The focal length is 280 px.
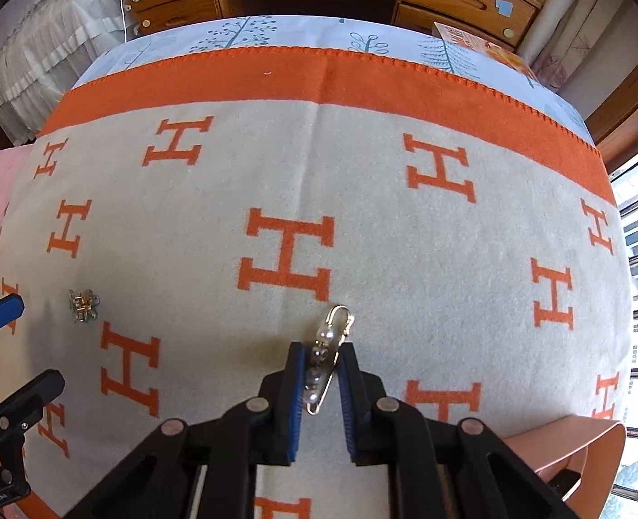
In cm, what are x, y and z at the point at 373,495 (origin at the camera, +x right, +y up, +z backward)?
(2.8, -12.2, -10.4)

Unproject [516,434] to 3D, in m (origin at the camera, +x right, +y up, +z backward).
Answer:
(0.120, -0.103, -0.111)

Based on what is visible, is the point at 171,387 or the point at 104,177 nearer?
the point at 171,387

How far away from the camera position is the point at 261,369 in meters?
0.123

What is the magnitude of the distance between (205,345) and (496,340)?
156 mm

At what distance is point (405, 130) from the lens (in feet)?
0.538

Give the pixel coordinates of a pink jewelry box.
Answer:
(583, 439)

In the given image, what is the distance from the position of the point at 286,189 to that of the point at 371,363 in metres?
0.101

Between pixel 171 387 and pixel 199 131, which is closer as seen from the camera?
pixel 171 387

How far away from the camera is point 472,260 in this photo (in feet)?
0.460

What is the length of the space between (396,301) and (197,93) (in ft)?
0.674

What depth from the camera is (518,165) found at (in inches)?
6.39

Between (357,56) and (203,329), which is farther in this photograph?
(357,56)

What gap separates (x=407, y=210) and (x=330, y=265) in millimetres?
54

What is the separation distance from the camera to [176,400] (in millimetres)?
117

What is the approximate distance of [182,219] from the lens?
14.4 centimetres

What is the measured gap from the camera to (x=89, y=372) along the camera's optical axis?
0.117 m

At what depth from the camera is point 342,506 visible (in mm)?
102
